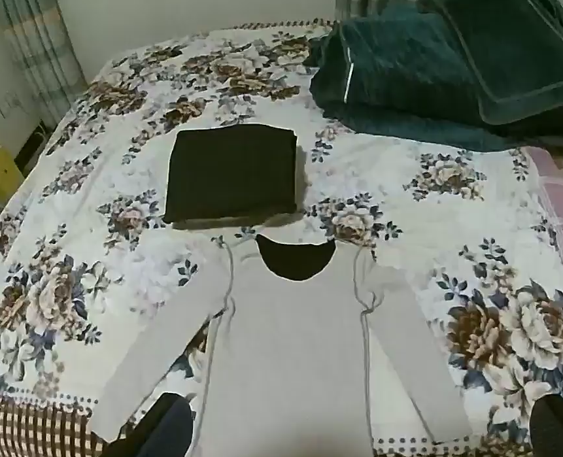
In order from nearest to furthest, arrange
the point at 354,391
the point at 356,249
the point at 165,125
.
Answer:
the point at 354,391 → the point at 356,249 → the point at 165,125

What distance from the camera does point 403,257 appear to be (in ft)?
2.716

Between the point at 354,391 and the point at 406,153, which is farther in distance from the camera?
the point at 406,153

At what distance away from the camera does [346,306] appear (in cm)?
76.4

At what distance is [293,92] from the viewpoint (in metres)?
1.250

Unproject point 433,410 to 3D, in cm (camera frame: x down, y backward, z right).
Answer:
(31.4, -59.9, 25.4)

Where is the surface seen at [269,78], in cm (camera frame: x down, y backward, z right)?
(-51.7, -132.1, -5.6)

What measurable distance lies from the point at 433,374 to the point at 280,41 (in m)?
1.348

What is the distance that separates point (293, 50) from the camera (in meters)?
1.431

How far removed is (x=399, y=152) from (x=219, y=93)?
0.647 meters

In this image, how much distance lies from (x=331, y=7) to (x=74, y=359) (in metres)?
1.742

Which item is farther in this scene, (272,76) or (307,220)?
(272,76)

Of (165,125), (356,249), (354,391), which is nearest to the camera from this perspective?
(354,391)

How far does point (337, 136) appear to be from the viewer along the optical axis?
1.103 m

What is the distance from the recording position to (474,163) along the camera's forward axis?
982mm

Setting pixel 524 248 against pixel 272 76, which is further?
pixel 272 76

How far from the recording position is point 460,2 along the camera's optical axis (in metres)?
1.064

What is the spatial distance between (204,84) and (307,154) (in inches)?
21.60

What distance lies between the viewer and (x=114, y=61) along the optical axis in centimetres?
165.4

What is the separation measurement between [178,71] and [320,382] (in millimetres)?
1280

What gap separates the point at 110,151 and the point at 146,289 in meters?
0.571

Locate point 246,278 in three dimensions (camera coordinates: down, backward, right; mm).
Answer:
(105, -840, -76)

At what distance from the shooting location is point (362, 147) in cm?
106.1
